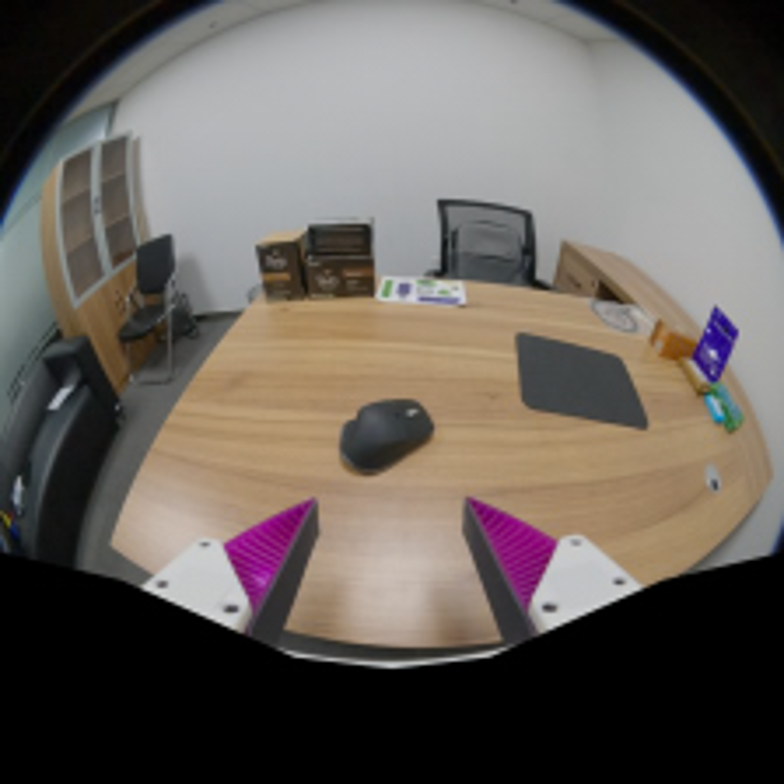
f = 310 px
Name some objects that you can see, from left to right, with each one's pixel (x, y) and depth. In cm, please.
1. black chair: [155, 299], 172.1 cm
2. brown cardboard box: [281, 257], 57.3 cm
3. brown cardboard box: [327, 274], 61.1 cm
4. black computer mouse: [379, 435], 33.3 cm
5. white printed paper: [393, 288], 69.2 cm
6. black chair: [495, 243], 100.3 cm
7. black mouse pad: [554, 376], 46.4 cm
8. wooden cabinet: [579, 274], 115.5 cm

